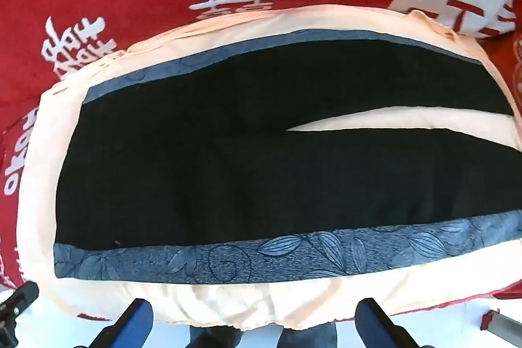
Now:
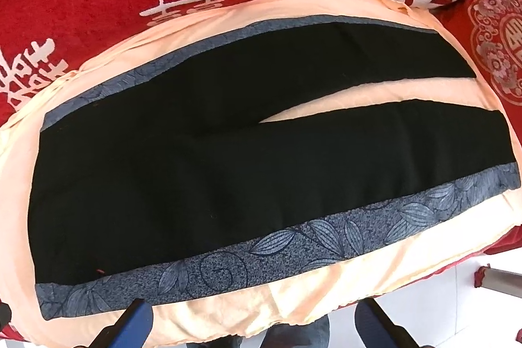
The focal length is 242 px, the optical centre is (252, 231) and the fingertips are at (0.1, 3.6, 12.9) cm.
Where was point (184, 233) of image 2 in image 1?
[200, 222]
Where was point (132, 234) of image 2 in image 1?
[153, 214]
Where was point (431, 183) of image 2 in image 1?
[446, 216]
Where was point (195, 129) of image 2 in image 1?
[227, 126]
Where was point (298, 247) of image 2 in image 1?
[303, 254]
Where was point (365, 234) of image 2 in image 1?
[370, 254]
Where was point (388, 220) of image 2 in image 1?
[395, 245]
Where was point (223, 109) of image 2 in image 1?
[257, 111]
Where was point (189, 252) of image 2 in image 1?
[202, 240]
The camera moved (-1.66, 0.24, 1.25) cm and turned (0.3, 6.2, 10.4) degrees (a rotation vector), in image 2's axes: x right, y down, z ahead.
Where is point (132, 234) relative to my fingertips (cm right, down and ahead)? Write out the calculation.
In image 1: (153, 214)
Lens distortion: too large to triangulate
Depth by eye ≈ 25.6 cm
Right of the camera ≈ -14.1 cm
Down from the camera ≈ 0.4 cm
From the fingertips = (right, down, depth) − fingertips = (-14.1, 0.4, 25.6) − (0.1, 3.6, 12.9) = (-14.2, -3.2, 12.7) cm
Between the fingers? no
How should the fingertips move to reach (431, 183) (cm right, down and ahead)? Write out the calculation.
In image 1: (446, 216)
Lens distortion: too large to triangulate
Depth by eye ≈ 22.8 cm
Right of the camera ≈ 21.5 cm
Down from the camera ≈ -5.8 cm
From the fingertips = (right, down, depth) − fingertips = (21.5, -5.8, 22.8) − (0.1, 3.6, 12.9) = (21.4, -9.4, 9.9) cm
Between the fingers? no
